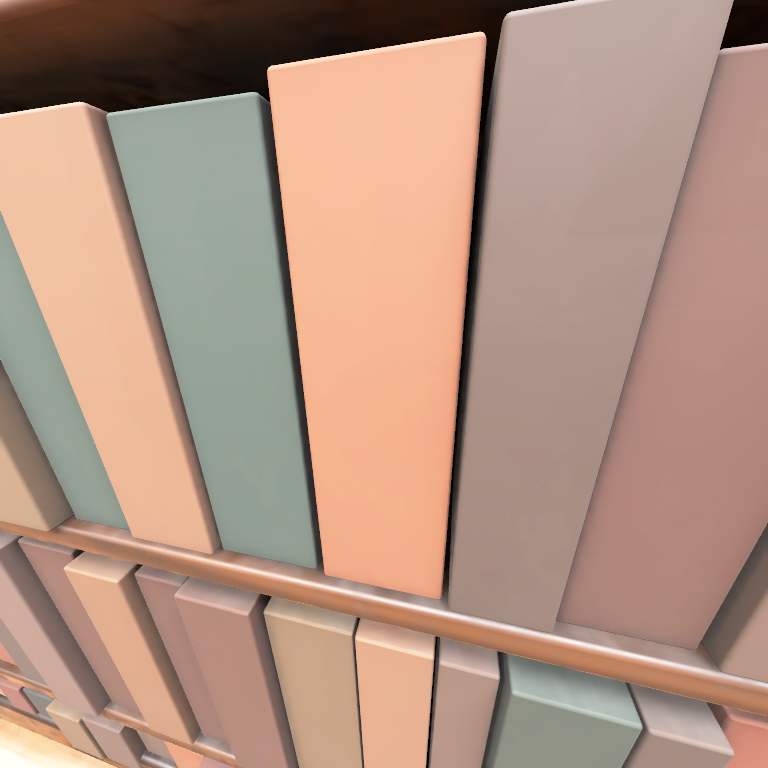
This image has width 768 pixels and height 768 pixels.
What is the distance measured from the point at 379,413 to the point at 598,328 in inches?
5.07

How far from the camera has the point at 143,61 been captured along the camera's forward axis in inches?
7.80

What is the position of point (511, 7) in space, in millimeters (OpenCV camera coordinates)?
(65, -191, 159)

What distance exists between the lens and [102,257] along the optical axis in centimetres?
20.6

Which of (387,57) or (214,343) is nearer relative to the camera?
(387,57)

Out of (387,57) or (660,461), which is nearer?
(387,57)

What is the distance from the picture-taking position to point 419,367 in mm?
188

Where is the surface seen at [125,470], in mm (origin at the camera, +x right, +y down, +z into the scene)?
(-233, 78, 282)

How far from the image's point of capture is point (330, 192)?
165 millimetres

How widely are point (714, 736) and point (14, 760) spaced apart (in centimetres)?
118.1

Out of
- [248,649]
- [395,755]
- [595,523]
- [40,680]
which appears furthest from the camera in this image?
[40,680]

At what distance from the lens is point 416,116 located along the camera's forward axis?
0.475 ft

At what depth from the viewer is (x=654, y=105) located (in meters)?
0.121

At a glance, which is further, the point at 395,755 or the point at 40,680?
the point at 40,680

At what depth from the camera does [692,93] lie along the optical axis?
0.387ft

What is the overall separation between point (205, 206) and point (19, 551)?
1.712 feet

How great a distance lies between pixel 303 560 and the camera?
283 mm

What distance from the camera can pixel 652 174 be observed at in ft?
0.422

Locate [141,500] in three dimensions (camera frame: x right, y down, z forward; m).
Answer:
(-0.227, 0.109, 0.293)

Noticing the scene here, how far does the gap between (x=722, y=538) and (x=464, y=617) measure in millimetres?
176

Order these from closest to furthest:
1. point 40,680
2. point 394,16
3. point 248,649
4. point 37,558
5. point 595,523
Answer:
point 394,16, point 595,523, point 248,649, point 37,558, point 40,680

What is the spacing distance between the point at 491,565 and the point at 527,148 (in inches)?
9.70

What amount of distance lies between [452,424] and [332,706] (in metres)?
0.391
